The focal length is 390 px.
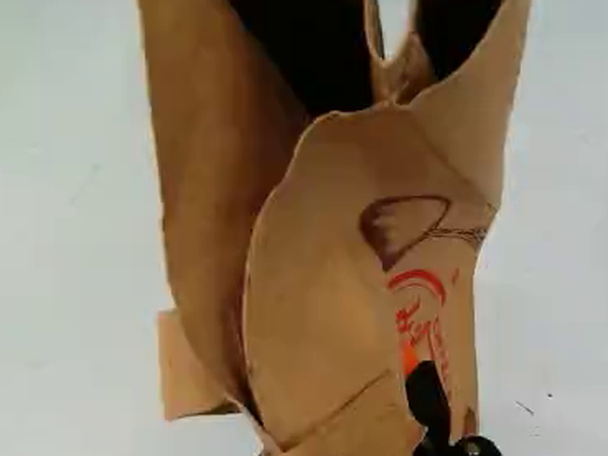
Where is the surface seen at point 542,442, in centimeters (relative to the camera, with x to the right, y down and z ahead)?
(34.7, 31.4, 49.0)

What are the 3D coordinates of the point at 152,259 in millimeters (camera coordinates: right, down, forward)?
(-244, 56, 710)

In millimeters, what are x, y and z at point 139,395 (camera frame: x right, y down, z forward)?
(-255, 266, 647)

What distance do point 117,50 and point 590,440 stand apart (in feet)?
3.347

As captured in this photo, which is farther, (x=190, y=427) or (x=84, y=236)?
(x=84, y=236)

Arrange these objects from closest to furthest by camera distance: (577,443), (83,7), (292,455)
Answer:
1. (292,455)
2. (577,443)
3. (83,7)

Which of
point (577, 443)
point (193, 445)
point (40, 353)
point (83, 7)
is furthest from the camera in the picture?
point (83, 7)

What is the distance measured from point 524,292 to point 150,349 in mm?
607

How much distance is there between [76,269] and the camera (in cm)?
72.7

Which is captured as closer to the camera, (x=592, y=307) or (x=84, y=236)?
(x=592, y=307)

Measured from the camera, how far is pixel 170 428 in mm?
625

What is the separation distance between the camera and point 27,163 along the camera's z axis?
80.0 centimetres

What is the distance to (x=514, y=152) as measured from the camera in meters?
0.618

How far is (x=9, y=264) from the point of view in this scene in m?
0.757

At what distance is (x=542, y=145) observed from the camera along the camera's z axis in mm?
607

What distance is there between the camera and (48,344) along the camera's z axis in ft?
2.309

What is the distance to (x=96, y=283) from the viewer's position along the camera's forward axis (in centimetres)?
71.3

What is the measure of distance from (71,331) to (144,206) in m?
0.232

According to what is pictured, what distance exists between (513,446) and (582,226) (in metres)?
0.360

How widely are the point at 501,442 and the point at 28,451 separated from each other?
73.7 cm

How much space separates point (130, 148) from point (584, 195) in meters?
0.757

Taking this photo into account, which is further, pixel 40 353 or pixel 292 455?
pixel 40 353

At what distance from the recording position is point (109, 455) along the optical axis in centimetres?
63.3
